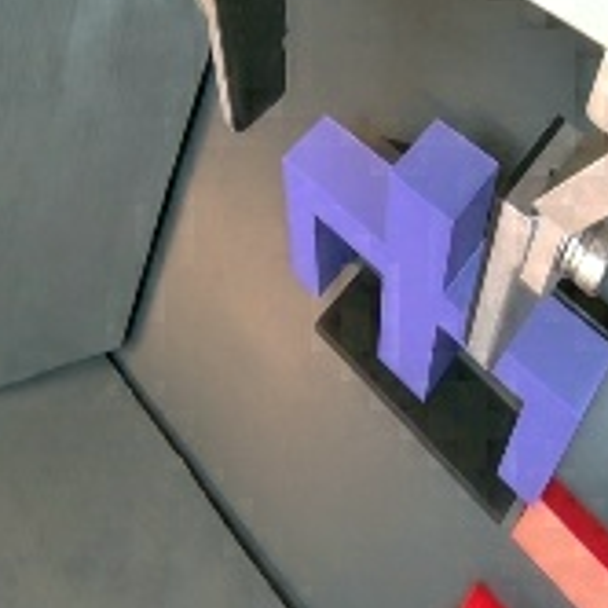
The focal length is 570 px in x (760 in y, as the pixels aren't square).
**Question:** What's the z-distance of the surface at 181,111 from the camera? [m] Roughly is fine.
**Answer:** ~0.38 m

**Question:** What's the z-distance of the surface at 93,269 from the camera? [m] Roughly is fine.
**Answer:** ~0.42 m

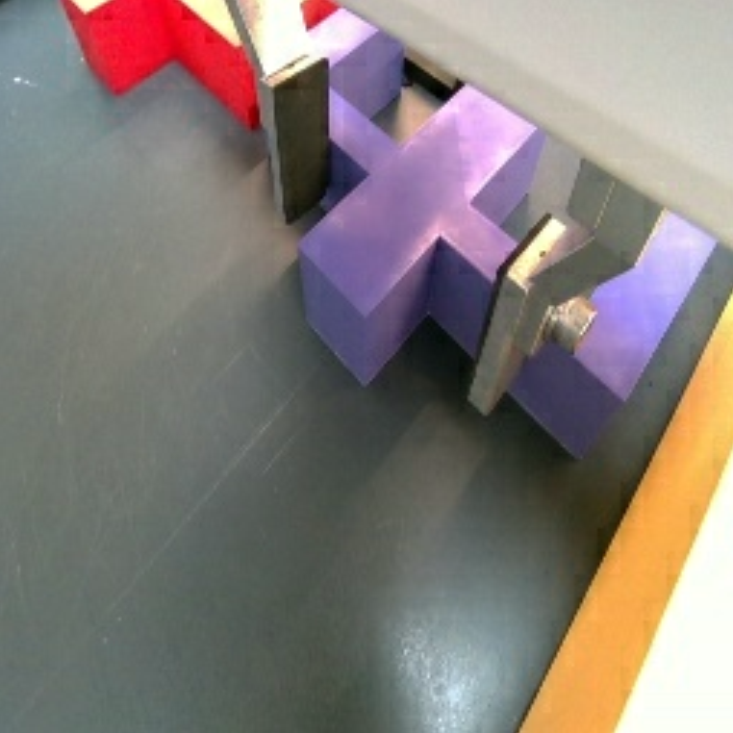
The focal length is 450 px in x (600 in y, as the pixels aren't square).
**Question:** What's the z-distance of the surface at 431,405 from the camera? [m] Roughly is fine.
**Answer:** ~0.15 m

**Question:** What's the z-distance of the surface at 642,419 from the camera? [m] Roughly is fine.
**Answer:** ~0.15 m

